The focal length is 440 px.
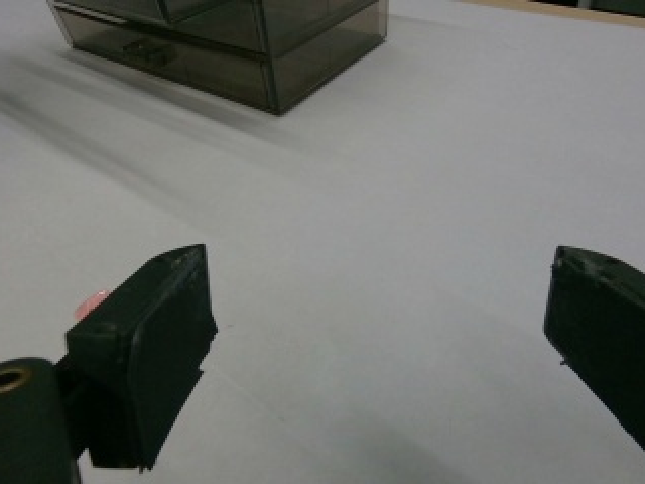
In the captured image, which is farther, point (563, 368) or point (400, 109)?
point (400, 109)

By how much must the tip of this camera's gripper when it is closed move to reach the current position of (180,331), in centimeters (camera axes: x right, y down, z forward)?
(-3.9, 1.0, -3.3)

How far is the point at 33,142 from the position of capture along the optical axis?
0.276 meters

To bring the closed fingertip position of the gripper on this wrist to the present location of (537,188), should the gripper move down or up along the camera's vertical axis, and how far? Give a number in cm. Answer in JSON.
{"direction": "up", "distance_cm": 3.2}

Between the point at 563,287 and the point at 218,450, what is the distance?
0.362 ft

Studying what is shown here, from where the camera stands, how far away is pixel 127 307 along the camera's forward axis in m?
0.068

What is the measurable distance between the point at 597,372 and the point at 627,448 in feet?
0.228

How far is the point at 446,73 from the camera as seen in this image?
0.293 meters

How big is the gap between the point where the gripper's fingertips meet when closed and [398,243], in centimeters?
8.1

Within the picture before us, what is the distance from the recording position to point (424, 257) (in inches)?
7.23

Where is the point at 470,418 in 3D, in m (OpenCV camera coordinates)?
(0.047, 0.056, 0.136)

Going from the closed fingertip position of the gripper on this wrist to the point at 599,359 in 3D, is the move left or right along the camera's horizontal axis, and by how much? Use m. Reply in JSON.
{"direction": "right", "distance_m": 0.039}

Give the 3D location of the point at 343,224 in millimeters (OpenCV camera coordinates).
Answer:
(10, -8, 201)

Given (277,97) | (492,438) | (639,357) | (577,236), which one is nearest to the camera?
(639,357)

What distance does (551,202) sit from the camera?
20.0 centimetres

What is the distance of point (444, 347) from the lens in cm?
15.4

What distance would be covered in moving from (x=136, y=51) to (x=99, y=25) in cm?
3.9

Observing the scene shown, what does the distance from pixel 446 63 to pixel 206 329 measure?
0.917 feet

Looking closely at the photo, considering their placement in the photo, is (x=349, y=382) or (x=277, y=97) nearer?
(x=349, y=382)

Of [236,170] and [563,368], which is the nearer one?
[563,368]

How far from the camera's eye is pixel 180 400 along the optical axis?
0.079 m

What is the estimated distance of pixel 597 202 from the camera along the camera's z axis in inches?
7.76

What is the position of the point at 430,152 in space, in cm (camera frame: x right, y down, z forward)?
(5.8, -4.8, 23.3)

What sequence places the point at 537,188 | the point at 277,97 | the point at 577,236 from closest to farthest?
the point at 577,236, the point at 537,188, the point at 277,97

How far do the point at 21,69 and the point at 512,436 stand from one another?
419 millimetres

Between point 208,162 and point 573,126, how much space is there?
20.5cm

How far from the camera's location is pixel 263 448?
0.136m
